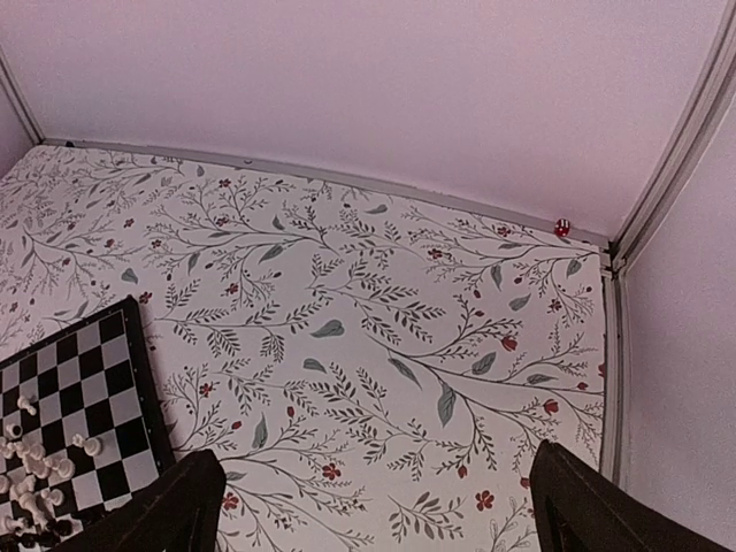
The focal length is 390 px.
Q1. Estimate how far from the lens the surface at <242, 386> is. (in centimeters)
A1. 33 cm.

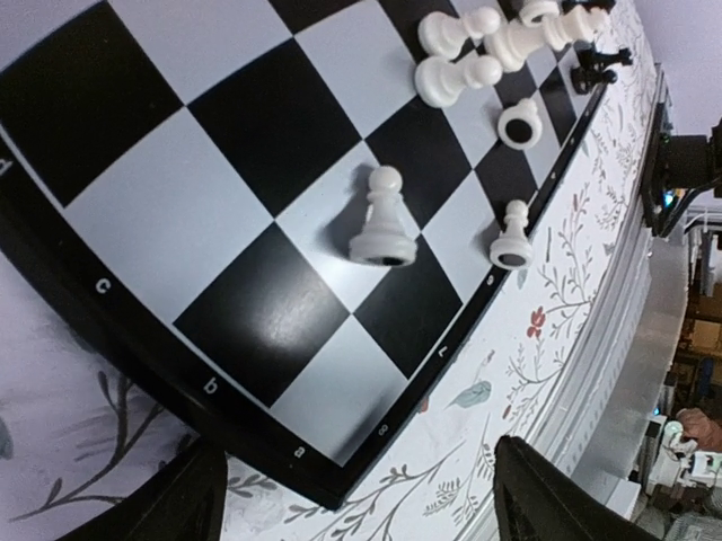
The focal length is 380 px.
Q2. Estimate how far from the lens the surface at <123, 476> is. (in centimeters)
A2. 8 cm.

